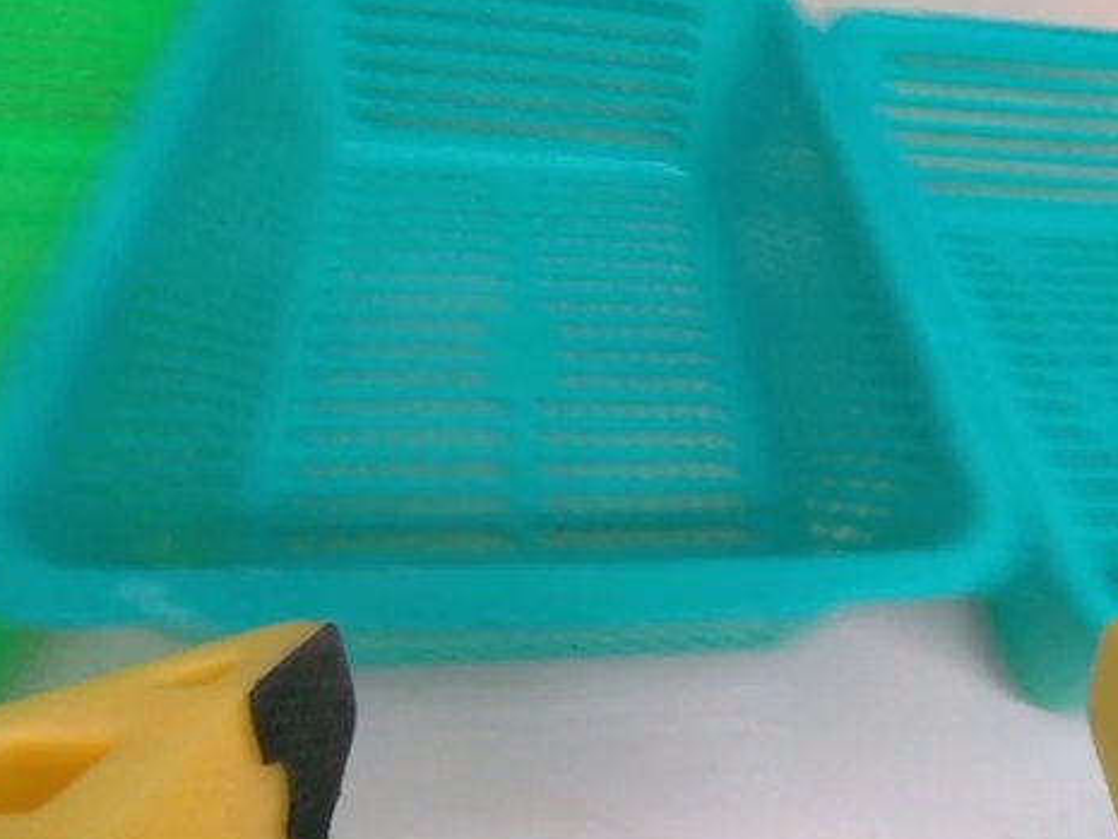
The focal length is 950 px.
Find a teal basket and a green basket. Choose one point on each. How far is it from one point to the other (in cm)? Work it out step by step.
Teal basket: at (474, 328), depth ~ 40.8 cm
Green basket: at (54, 22), depth ~ 42.0 cm
Gap in the image plane ~ 23.7 cm
Depth gap = 42.0 - 40.8 = 1.2 cm
Total distance = sqrt(gap in the image plane**2 + depth gap**2) = sqrt(23.7**2 + 1.2**2) = 23.7 cm
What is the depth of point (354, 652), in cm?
27.8
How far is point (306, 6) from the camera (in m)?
0.436
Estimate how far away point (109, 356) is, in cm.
25.3
